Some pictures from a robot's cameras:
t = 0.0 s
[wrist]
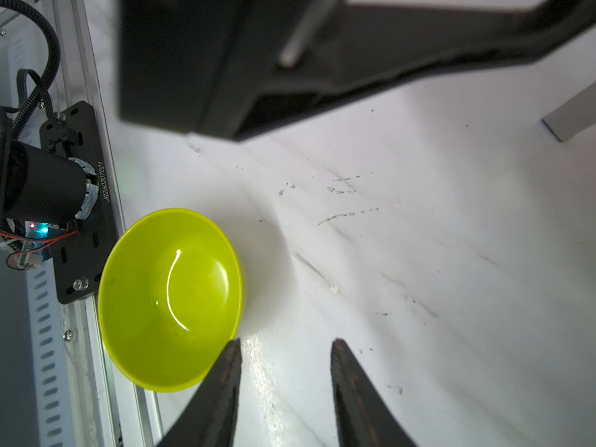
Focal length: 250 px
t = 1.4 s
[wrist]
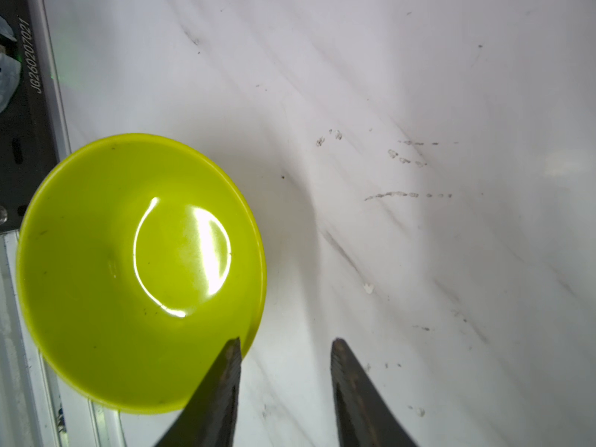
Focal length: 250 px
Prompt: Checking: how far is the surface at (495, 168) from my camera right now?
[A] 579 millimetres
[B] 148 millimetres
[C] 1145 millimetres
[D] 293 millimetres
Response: [B]

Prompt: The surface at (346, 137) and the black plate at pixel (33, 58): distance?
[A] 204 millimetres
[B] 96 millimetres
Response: [A]

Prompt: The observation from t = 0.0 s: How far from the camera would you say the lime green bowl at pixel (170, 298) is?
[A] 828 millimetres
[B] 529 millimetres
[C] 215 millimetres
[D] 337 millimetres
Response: [C]

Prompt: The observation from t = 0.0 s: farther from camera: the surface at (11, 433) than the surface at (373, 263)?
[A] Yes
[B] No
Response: [A]

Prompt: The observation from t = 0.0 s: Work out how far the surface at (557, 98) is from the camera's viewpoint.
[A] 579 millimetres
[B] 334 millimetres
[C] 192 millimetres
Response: [C]

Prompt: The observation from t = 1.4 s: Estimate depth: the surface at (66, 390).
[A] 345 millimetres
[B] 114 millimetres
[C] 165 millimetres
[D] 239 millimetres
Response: [C]

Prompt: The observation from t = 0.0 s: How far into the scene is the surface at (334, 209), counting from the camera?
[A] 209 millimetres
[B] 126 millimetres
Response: [A]

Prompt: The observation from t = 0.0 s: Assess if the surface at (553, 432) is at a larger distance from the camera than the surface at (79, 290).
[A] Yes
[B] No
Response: [B]

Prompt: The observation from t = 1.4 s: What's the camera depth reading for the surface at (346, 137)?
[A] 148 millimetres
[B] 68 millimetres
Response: [A]

